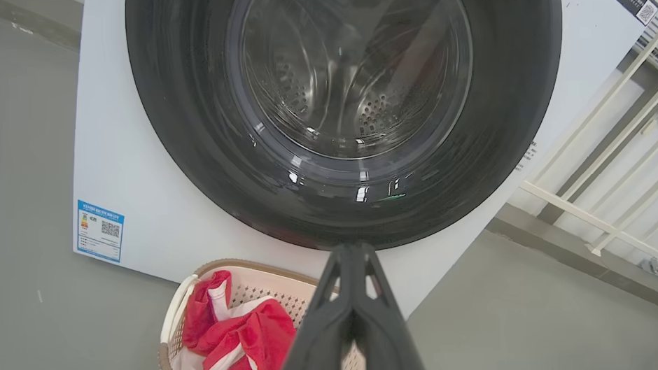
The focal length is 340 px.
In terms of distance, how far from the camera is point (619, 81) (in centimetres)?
127.7

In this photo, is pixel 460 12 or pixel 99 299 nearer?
pixel 460 12

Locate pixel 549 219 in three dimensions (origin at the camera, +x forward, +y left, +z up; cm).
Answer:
(172.7, -121.6, -18.4)

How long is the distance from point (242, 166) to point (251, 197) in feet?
0.146

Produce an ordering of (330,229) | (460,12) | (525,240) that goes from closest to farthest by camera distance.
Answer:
(460,12), (330,229), (525,240)

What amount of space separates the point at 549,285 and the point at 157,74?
1504mm

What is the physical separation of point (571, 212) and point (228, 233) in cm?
155.4

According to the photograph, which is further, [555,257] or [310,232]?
[555,257]

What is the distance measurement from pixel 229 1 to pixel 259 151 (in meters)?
0.180

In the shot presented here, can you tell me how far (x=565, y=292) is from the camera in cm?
129.3

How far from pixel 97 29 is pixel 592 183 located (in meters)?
1.988

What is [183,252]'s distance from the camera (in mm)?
587

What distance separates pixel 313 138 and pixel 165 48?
0.695ft

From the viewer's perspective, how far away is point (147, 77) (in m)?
0.423

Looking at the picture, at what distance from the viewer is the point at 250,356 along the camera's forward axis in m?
0.403

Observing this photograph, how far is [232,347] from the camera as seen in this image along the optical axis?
0.432 meters

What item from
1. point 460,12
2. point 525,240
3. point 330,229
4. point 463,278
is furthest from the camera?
point 525,240

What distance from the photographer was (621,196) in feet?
5.078

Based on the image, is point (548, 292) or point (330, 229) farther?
point (548, 292)

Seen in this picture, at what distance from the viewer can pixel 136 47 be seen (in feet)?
1.343

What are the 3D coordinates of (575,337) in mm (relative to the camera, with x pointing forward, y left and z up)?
(1036, -859, -529)

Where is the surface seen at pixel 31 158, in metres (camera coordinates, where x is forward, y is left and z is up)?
(0.776, 0.632, 0.056)

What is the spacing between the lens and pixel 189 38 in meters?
0.413
